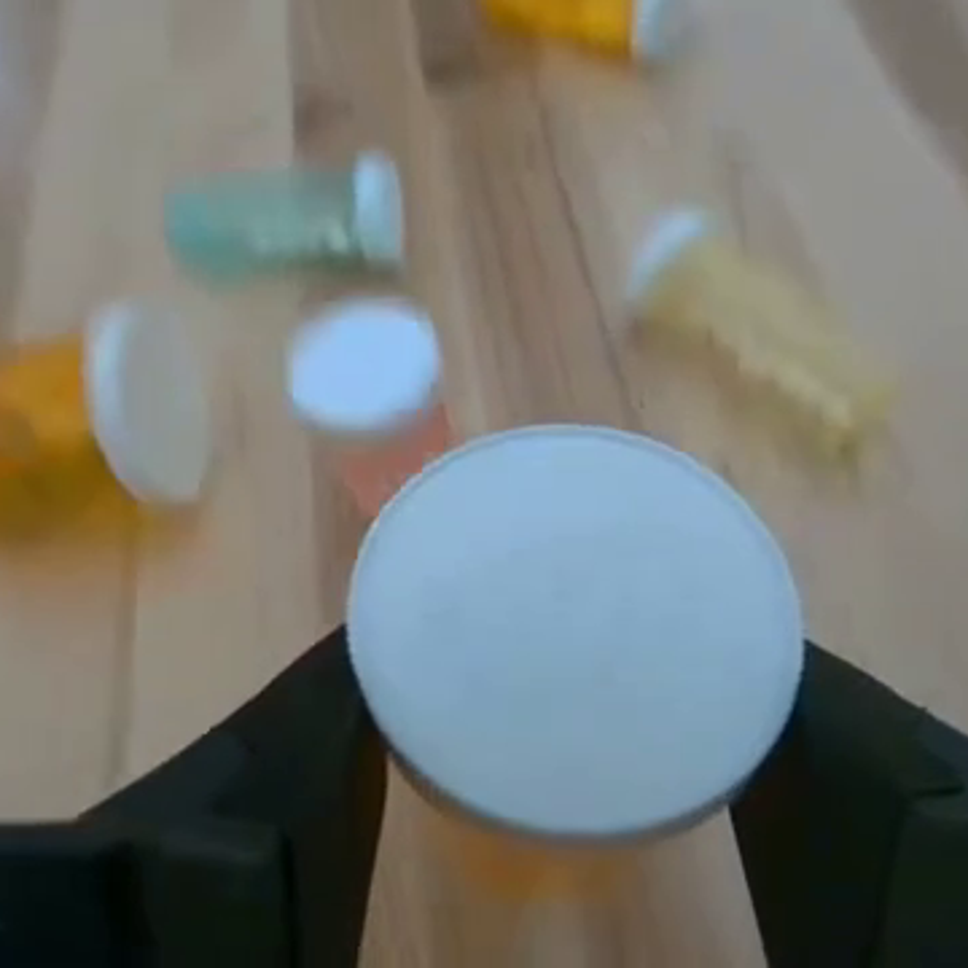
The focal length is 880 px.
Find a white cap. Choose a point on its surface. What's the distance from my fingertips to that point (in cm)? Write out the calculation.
Where the fingertips would meet: pixel (522, 638), depth ≈ 10.9 cm
White cap: pixel (574, 619), depth ≈ 8.1 cm
Forward = object depth − fingertip depth = 8.1 − 10.9 = -2.8 cm
Right of the fingertips ≈ 0.2 cm
Down from the fingertips ≈ -0.6 cm
Total distance = √(forward² + right² + down²) = √((-2.8)² + 0.2² + (-0.6)²) = 2.9 cm
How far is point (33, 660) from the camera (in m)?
0.204
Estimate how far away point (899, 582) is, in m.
0.182
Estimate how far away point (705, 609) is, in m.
0.081
